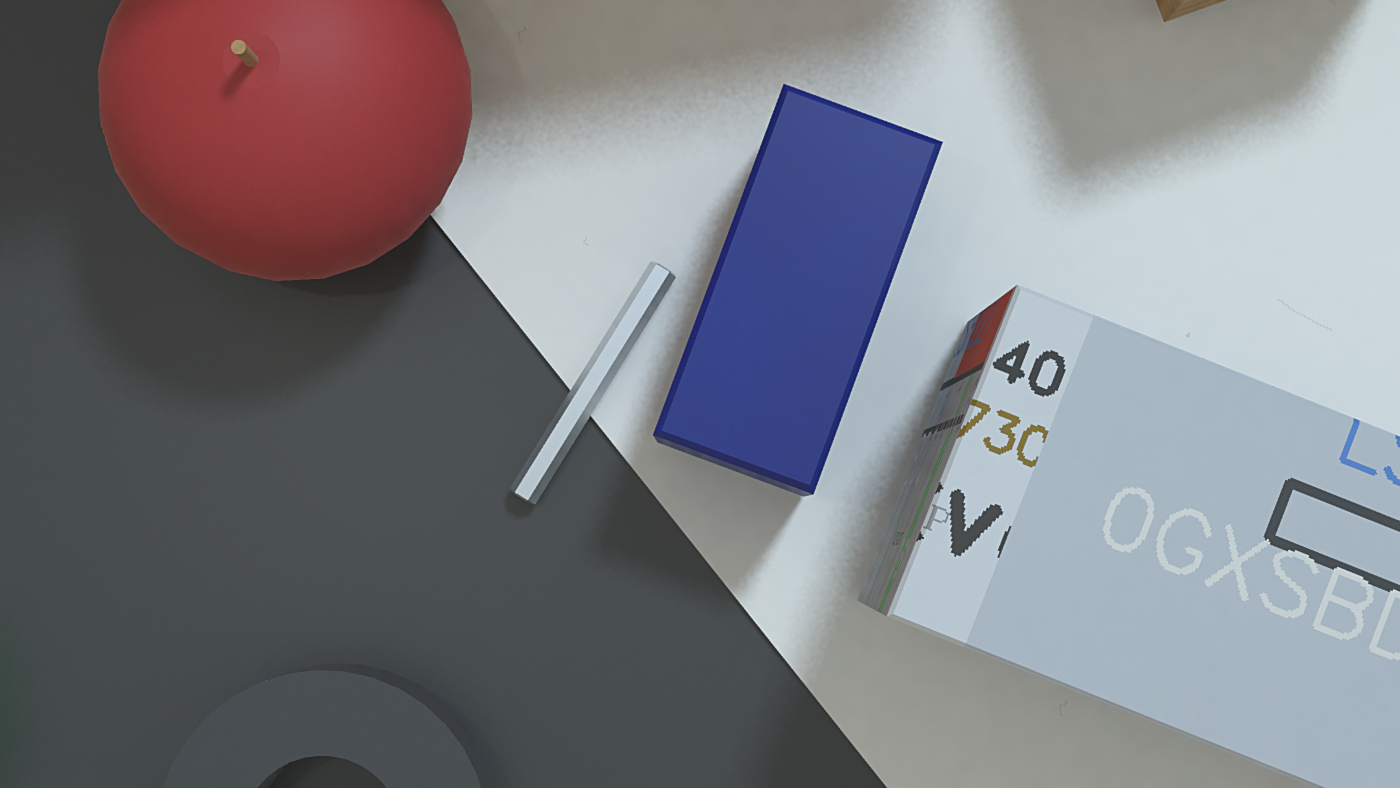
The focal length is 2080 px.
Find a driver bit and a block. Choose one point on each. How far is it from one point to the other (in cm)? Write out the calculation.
Driver bit: at (592, 382), depth ≈ 42.2 cm
Block: at (797, 291), depth ≈ 38.7 cm
Difference across the image ≈ 4.3 cm
Depth difference = 42.2 − 38.7 = 3.5 cm
Straight-line distance = √(difference across the image² + depth difference²) = √(4.3² + 3.5²) = 5.5 cm
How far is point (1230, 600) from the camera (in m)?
0.354
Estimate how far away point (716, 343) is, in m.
0.386
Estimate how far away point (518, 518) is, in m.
0.427
